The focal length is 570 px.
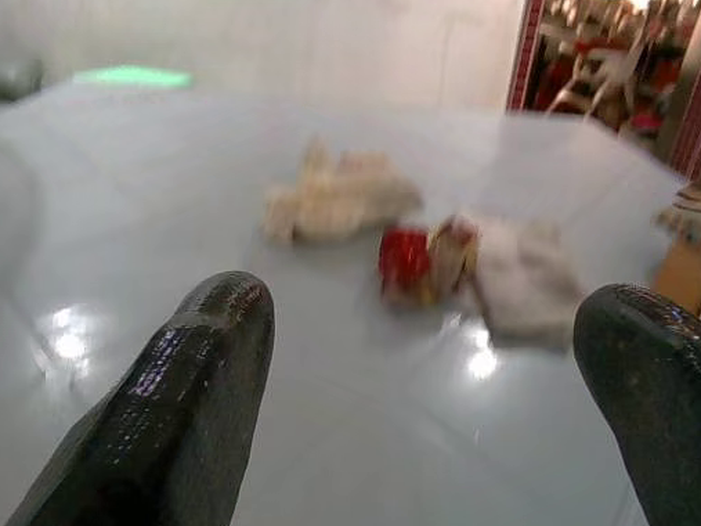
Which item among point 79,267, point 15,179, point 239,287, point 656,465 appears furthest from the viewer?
point 15,179

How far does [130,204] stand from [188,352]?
397 millimetres

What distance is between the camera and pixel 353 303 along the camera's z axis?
326mm

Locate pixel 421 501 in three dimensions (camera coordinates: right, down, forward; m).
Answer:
(0.026, 0.088, 0.207)

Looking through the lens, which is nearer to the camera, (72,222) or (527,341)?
(527,341)

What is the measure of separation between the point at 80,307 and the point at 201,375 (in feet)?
0.89

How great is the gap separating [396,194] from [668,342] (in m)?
0.33

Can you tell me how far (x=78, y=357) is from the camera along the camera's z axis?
0.27m

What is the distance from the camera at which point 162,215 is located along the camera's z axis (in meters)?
0.42

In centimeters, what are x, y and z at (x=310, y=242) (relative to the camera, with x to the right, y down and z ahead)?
(-2.7, -1.4, 39.1)

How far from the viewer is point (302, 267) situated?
1.181 ft

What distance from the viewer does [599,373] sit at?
9.5 cm

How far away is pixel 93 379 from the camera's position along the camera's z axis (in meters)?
0.26

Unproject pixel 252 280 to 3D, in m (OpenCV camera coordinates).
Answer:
(-0.018, 0.003, 0.104)

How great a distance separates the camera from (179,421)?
2.49 inches

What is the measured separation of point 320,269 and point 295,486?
0.17 m

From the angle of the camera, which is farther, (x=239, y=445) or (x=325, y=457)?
(x=325, y=457)

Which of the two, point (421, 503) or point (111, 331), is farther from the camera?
point (111, 331)

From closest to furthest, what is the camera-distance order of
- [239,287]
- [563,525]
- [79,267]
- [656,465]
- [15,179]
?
[656,465], [239,287], [563,525], [79,267], [15,179]

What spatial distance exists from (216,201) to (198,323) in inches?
15.09

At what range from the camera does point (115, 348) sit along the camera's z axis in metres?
0.28

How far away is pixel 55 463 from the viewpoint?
64 millimetres

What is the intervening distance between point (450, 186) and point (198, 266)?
0.26m
